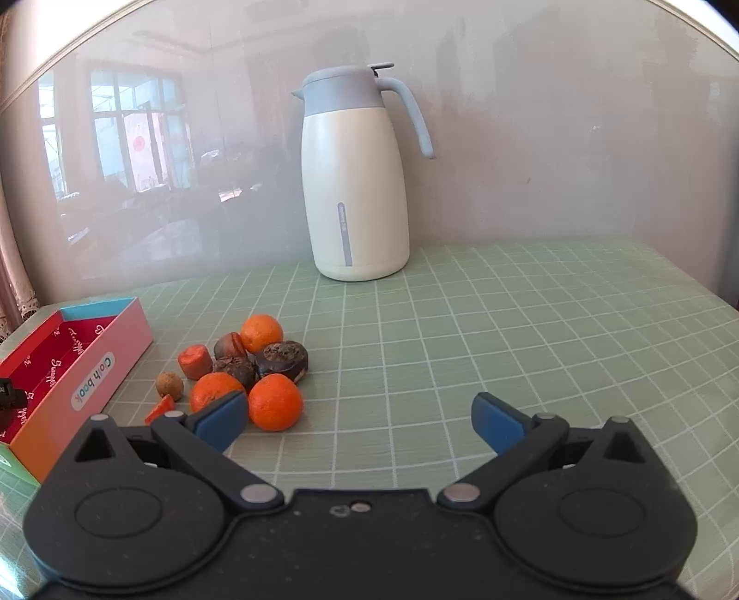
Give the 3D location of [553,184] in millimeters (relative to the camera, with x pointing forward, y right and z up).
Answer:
(480, 319, 215)

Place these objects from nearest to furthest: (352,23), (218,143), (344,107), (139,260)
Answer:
1. (344,107)
2. (352,23)
3. (218,143)
4. (139,260)

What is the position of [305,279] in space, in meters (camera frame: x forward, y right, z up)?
(0.460, -0.076, 0.047)

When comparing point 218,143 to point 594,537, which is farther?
point 218,143

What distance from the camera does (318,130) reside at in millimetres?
357

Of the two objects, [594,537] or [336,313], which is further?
[336,313]

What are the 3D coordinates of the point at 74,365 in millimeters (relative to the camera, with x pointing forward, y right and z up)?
(223, -256, -46)

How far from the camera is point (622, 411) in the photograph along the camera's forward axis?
19.3 cm

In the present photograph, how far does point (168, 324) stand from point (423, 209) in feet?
1.33

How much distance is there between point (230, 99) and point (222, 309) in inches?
12.94

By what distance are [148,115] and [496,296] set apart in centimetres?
60.7

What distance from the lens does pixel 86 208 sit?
0.49 meters

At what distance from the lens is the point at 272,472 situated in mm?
199

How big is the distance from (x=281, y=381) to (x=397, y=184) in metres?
0.28

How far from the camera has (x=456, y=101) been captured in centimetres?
42.8

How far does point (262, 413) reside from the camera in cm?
21.7

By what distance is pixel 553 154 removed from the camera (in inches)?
17.94

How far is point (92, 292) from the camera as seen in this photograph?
0.58m

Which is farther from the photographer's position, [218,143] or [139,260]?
[139,260]

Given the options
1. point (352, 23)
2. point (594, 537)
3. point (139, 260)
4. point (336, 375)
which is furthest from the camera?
point (139, 260)

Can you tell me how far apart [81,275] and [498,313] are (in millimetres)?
787

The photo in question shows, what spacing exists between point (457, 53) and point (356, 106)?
0.22 meters

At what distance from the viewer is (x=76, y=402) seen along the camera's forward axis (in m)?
0.22
